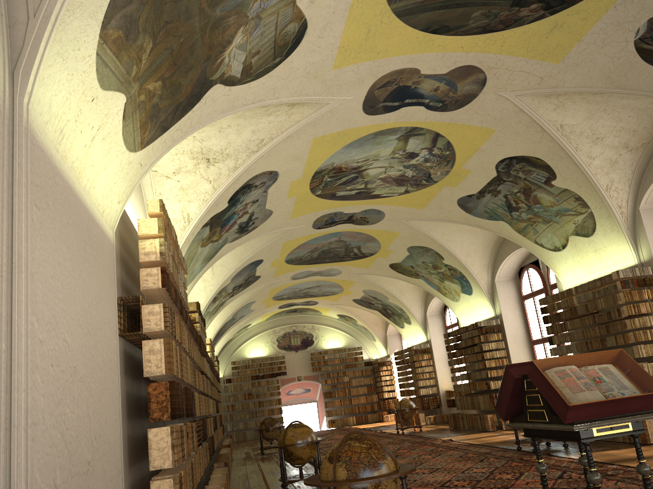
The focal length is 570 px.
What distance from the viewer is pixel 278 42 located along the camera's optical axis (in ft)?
26.2

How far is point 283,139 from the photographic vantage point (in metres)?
11.3

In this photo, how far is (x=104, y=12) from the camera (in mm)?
4802

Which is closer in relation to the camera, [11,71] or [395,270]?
[11,71]

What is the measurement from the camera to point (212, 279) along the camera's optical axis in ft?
62.0

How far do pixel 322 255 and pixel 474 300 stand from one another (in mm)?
6282

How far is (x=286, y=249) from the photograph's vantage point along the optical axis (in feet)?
67.4

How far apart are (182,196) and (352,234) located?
10031 millimetres

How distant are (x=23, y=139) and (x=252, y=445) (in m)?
27.4

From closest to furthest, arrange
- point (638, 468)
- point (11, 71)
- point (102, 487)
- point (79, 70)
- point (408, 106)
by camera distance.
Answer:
point (11, 71)
point (79, 70)
point (102, 487)
point (638, 468)
point (408, 106)

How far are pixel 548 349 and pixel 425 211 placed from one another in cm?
665

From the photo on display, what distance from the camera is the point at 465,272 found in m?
21.1

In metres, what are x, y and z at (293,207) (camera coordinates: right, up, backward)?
(-0.93, 1.38, -16.05)

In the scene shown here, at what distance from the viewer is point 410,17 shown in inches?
349

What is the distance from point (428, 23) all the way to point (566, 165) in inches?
234

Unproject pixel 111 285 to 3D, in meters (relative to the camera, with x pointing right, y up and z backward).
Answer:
(-2.54, -0.35, -6.70)

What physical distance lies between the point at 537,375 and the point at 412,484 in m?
5.21

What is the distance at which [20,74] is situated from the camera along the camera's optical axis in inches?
162

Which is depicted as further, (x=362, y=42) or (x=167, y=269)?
(x=362, y=42)

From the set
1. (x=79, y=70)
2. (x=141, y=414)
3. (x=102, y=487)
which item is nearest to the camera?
(x=79, y=70)

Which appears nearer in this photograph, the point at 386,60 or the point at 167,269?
the point at 167,269

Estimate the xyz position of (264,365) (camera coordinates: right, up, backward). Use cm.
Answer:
(-387, -692, -3553)

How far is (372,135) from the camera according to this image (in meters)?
12.8
